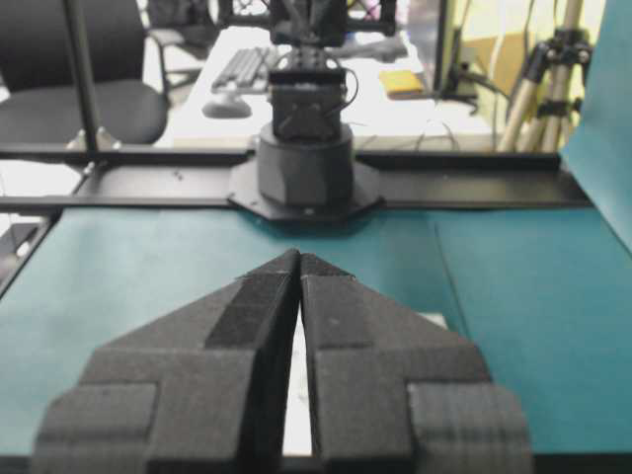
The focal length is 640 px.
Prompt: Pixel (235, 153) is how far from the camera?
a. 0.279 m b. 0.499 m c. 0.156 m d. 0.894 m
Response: d.

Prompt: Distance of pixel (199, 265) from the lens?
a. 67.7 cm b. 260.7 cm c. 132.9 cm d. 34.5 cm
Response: a.

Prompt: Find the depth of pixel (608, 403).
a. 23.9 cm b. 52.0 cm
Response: b.

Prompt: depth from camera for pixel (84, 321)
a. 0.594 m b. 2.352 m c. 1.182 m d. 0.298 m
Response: a.

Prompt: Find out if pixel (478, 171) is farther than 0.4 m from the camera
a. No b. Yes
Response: b.

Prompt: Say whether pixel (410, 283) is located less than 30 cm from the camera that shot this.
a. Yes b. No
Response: b.

